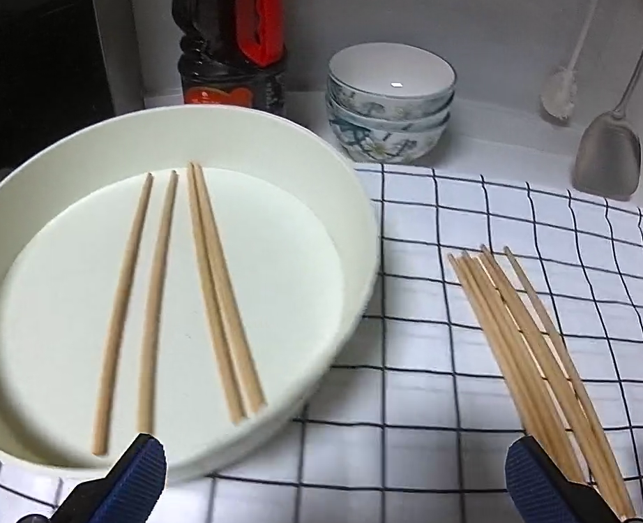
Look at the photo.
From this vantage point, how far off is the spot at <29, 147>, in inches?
15.2

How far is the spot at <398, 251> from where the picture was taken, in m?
0.331

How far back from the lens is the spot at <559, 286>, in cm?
32.0

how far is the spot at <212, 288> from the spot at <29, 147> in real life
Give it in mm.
317

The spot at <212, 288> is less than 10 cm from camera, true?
No.

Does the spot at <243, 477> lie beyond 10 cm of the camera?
Yes.

